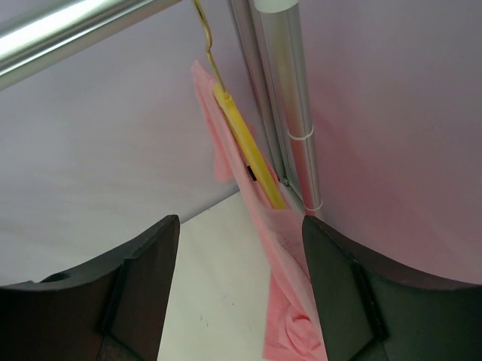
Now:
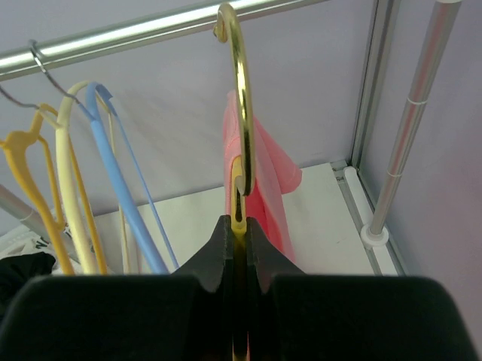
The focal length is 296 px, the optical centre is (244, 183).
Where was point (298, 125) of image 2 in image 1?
[201, 160]
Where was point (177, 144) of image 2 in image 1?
[60, 226]
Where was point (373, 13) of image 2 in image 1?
[233, 19]
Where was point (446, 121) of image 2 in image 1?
[350, 135]
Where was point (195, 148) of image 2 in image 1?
[86, 222]
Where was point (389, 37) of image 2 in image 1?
[262, 42]
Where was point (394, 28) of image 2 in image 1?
[263, 30]
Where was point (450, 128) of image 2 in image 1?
[356, 142]
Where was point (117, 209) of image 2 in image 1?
hidden
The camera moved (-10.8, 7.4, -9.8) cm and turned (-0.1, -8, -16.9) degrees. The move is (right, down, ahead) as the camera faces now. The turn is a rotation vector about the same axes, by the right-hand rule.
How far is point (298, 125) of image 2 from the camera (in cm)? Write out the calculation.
Match in image 1: (201, 160)
Lens distortion: small
Without the rotation = (201, 160) rotated by (0.1, 8, 16.9) degrees = (251, 154)
Shift in x = 251 - 298 = -47 px
Pixels from centre = 251 - 244 = 7 px
Depth = (focal length × move right - pixels from centre × move ahead) / shift = (296 × (-10.8) - 7 × (-9.8)) / (-47) = (-3196.8 - (-68.6)) / (-47) = -3128.2 / (-47) = 66.6 cm
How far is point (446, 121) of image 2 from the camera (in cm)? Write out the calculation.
Match in image 1: (350, 135)
Lens distortion: small
Without the rotation = (350, 135) rotated by (0.1, 8, 16.9) degrees = (409, 173)
Shift in y = 173 - 121 = 52 px
Pixels from centre = 173 - 183 = -10 px
Depth = (focal length × move down - pixels from centre × move ahead) / shift = (296 × 7.4 - (-10) × (-9.8)) / 52 = (2190.4 - 98) / 52 = 2092.4 / 52 = 40.2 cm
